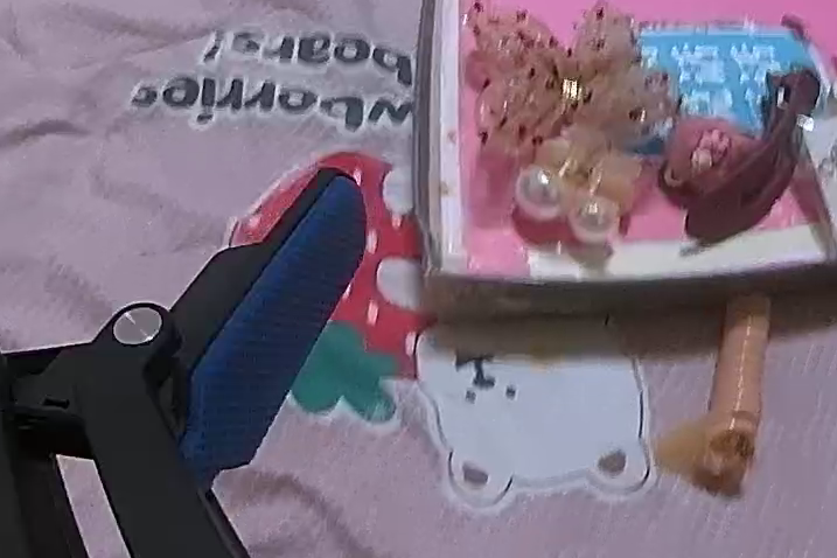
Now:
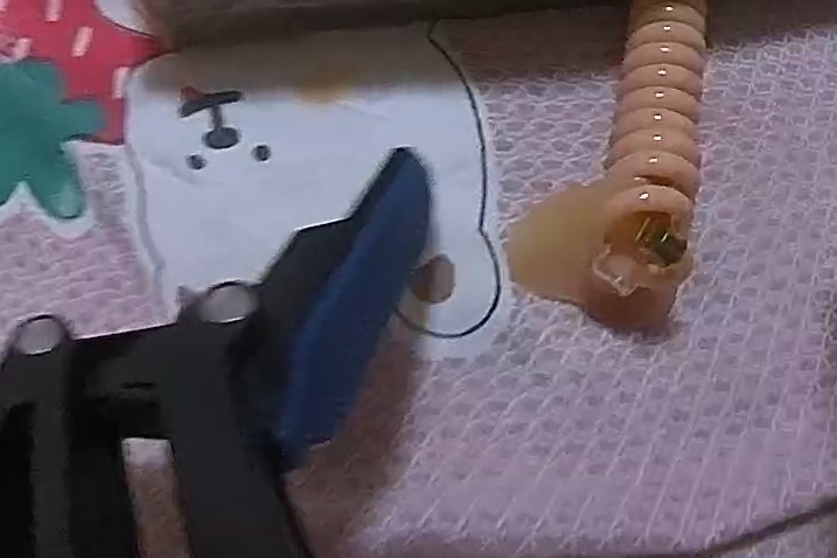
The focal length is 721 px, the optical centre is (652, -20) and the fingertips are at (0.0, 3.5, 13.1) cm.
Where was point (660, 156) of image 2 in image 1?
[741, 404]
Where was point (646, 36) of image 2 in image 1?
[735, 336]
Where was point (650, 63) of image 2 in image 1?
[737, 352]
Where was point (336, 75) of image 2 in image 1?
[552, 346]
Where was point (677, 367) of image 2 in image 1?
[744, 511]
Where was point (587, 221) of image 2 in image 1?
[700, 435]
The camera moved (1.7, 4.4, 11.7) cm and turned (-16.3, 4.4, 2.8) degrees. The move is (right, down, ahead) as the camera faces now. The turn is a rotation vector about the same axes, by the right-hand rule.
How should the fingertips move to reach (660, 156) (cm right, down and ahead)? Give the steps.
Same point in image 1: (741, 404)
Lens distortion: too large to triangulate
Estimated depth: about 12.9 cm
Right of the camera = (x - centre x) * depth / focal length = (660 - 652) * 12.9 / 721 = 0.1 cm
Down from the camera = (y - centre y) * depth / focal length = (156 - (-20)) * 12.9 / 721 = 3.1 cm
Offset = (right, down, depth) - fingertips = (0.1, 3.1, 12.9) - (0.0, 3.5, 13.1) = (0.1, -0.4, -0.2) cm
If I closed now, would that point be between the fingertips? yes
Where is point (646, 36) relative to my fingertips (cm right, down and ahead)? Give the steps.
Same point in image 1: (735, 336)
Lens distortion: too large to triangulate
Estimated depth: about 14.9 cm
Right of the camera = (x - centre x) * depth / focal length = (646 - 652) * 14.9 / 721 = -0.1 cm
Down from the camera = (y - centre y) * depth / focal length = (36 - (-20)) * 14.9 / 721 = 1.2 cm
Offset = (right, down, depth) - fingertips = (-0.1, 1.2, 14.9) - (0.0, 3.5, 13.1) = (-0.1, -2.3, 1.8) cm
If I closed now, would that point be between the fingertips? no
